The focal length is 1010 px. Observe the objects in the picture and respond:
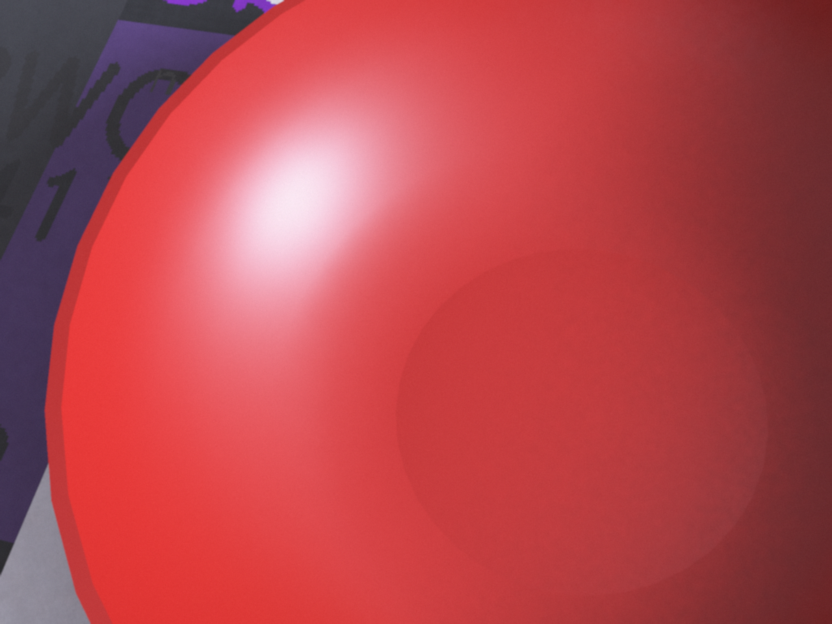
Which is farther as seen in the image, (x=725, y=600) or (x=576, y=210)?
(x=576, y=210)

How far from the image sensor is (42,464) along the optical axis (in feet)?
0.75

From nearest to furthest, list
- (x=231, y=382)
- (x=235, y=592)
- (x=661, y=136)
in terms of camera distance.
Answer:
(x=235, y=592) → (x=231, y=382) → (x=661, y=136)

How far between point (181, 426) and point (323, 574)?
0.134 feet

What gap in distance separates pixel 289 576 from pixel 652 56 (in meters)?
0.14

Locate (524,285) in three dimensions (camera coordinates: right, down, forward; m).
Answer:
(0.025, -0.006, 0.231)

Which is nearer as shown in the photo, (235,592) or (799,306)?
(235,592)

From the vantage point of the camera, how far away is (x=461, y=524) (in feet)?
0.68

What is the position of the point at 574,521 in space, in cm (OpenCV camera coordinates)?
(3.2, 4.3, 20.6)

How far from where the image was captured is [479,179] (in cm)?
23.9

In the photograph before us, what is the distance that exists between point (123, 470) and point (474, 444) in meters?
0.07

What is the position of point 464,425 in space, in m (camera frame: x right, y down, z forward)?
(0.010, 0.024, 0.218)

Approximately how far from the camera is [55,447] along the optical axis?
17.5 centimetres

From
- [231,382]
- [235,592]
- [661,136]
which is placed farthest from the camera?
[661,136]

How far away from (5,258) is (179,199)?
7.1 cm

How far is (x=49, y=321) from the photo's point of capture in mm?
246

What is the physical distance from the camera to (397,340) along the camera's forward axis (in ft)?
0.75

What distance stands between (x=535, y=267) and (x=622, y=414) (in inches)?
1.59

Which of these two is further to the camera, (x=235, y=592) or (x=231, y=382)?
(x=231, y=382)

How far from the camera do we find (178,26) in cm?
28.4

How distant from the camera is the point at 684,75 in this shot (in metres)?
0.23

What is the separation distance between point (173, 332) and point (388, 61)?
7.8cm

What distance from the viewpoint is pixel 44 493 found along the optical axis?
22.6 cm
